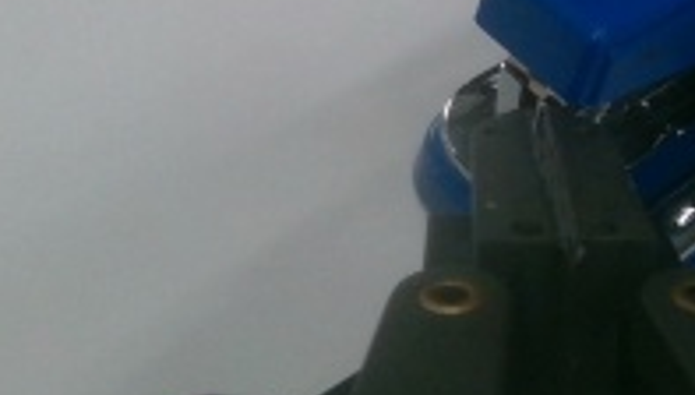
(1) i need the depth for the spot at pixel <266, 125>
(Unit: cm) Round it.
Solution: That's 17 centimetres.
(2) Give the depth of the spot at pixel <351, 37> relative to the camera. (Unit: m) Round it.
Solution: Its depth is about 0.18 metres.
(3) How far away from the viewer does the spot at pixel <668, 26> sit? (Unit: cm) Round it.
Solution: It's about 10 centimetres away.
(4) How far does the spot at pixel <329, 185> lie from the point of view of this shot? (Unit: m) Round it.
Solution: Depth: 0.16 metres.
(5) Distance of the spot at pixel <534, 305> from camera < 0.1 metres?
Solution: Yes.
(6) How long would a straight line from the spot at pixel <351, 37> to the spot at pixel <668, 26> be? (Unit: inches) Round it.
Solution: About 4 inches.
